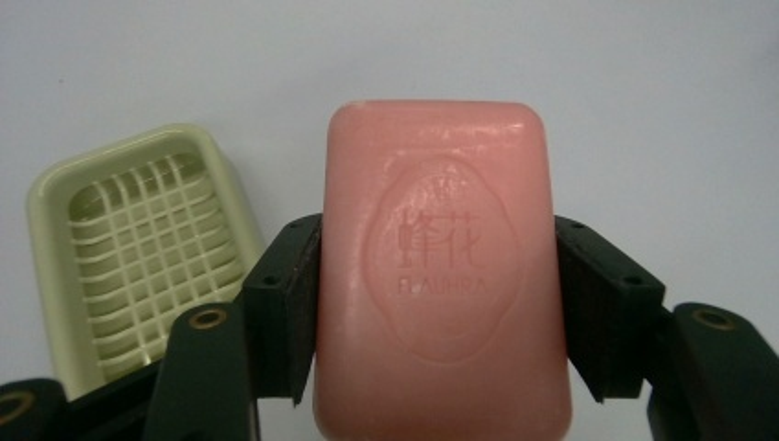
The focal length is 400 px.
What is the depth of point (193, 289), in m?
0.179
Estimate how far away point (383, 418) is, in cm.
7.5
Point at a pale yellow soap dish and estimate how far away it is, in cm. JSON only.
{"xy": [147, 247], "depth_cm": 18.6}
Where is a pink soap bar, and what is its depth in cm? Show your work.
Location: (441, 362)
Edge pixels: (322, 271), (555, 271)
Size in the image = 555 - 322 = 233 px
Real size: about 4.8 cm
Distance = focal length * real size / size in the image = 400 * 4.8 / 233 = 8.2 cm
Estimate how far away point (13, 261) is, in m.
0.197
